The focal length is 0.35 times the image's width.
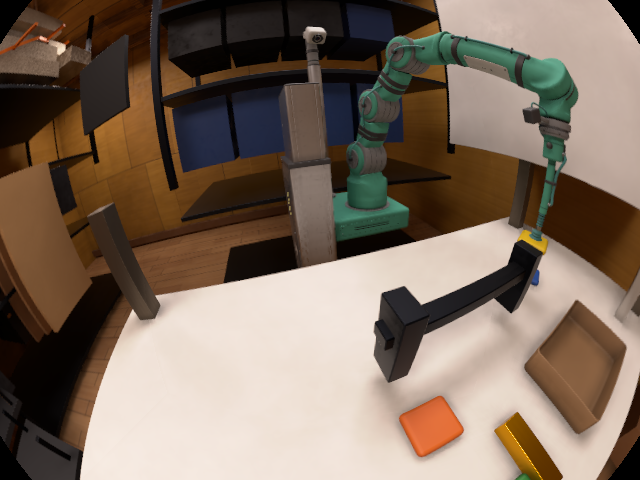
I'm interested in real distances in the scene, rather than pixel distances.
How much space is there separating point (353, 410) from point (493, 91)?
3.106 ft

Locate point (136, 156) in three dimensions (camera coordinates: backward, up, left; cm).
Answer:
(-208.2, 106.9, 234.9)

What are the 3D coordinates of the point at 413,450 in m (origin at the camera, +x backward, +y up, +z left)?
(-0.172, -0.255, -0.113)

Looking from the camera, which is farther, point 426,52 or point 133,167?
point 133,167

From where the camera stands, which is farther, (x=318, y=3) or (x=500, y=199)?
(x=500, y=199)

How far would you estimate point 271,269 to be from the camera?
5.701 ft

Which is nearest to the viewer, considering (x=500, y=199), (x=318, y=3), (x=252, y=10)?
(x=252, y=10)

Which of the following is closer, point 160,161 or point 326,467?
point 326,467

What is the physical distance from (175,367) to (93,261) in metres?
3.923

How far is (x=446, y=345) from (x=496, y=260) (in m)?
0.340

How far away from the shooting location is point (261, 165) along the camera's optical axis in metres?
2.623

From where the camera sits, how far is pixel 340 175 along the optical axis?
4.721 feet

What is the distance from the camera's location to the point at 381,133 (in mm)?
645

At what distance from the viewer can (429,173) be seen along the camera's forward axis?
138.6 centimetres

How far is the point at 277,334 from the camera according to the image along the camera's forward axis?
0.372 meters

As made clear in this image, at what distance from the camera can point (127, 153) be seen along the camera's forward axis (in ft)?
6.620

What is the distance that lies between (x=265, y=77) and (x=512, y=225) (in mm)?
1217

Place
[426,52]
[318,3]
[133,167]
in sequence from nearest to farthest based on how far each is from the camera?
[426,52] < [318,3] < [133,167]

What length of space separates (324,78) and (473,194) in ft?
4.976

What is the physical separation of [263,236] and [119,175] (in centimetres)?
224.2

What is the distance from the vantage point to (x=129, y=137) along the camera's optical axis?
1941 millimetres

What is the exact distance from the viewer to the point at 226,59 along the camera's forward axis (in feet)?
3.257

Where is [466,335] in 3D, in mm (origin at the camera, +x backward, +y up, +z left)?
(-312, -166, -255)
